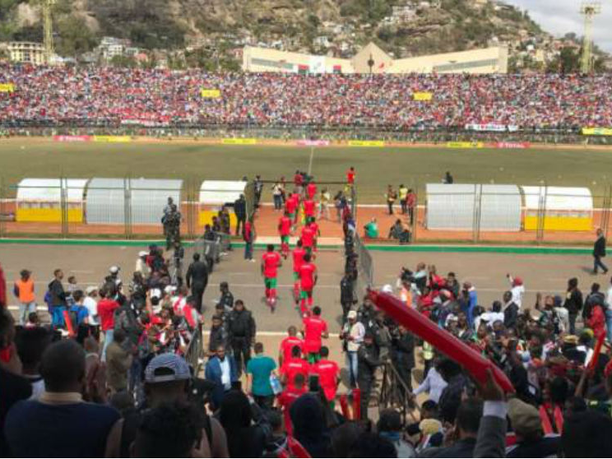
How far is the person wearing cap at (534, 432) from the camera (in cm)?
372.3
